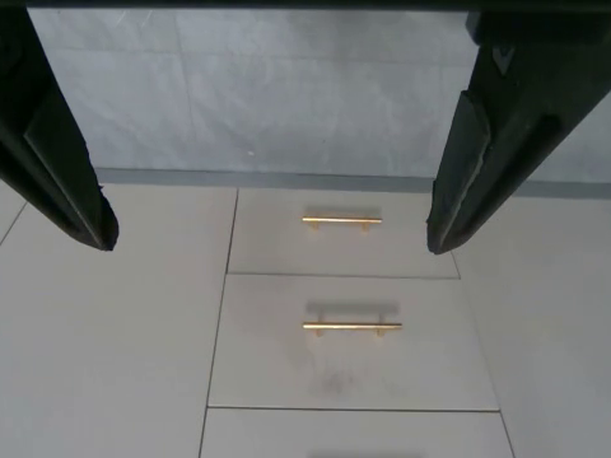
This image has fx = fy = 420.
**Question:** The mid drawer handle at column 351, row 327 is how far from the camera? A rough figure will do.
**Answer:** About 0.65 m.

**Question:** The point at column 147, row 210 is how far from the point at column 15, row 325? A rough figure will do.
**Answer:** Estimated: 0.31 m.

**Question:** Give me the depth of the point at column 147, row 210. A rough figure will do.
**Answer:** The camera is 0.86 m from the point at column 147, row 210.

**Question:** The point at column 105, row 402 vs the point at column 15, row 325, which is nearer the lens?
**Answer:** Should be the point at column 105, row 402.

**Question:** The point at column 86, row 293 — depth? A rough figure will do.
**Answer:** 0.71 m, roughly.

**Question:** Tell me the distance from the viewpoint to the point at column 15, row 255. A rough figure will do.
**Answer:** 0.77 m or so.

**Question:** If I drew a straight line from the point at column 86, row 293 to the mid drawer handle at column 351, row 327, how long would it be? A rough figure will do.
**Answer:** approx 0.45 m

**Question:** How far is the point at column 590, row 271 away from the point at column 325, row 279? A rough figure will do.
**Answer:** I get 0.49 m.

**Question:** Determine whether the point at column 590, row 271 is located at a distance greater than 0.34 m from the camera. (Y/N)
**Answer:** Y

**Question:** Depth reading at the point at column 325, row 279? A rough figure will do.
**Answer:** That's 0.73 m.

